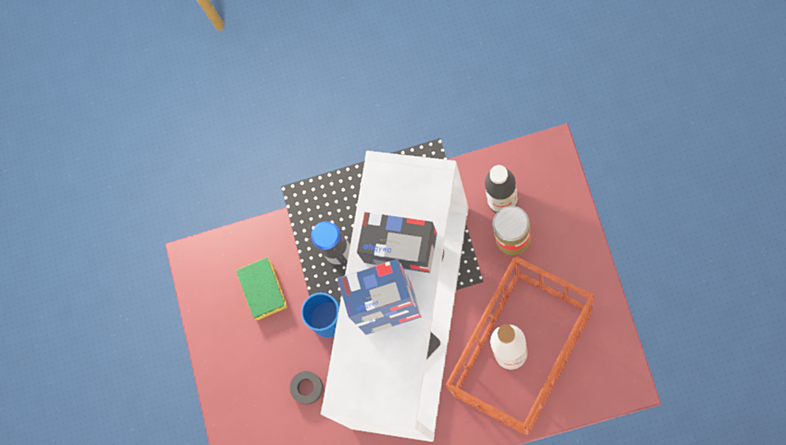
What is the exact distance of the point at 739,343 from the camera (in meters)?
2.807

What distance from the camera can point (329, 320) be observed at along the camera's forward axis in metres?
2.205

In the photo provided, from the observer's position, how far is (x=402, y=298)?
1723mm

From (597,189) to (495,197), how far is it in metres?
0.914

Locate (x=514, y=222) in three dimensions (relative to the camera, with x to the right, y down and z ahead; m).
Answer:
(0.220, 0.001, 2.084)

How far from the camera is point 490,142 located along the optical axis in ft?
9.911

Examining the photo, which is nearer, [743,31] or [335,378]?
[335,378]

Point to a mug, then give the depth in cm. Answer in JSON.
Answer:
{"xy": [321, 314], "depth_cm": 220.9}

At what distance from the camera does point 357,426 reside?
2.057 m

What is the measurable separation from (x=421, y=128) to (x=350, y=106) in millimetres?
203

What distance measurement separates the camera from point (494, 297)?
2036 mm

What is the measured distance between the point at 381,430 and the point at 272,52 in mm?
1432

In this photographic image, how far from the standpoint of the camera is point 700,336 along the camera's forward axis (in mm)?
2824

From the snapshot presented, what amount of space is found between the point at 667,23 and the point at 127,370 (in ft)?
5.498

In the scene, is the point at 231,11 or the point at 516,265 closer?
the point at 516,265

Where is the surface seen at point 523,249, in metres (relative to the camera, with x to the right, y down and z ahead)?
(0.244, 0.051, 2.171)

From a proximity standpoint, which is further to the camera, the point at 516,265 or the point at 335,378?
the point at 516,265

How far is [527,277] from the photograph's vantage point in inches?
85.39
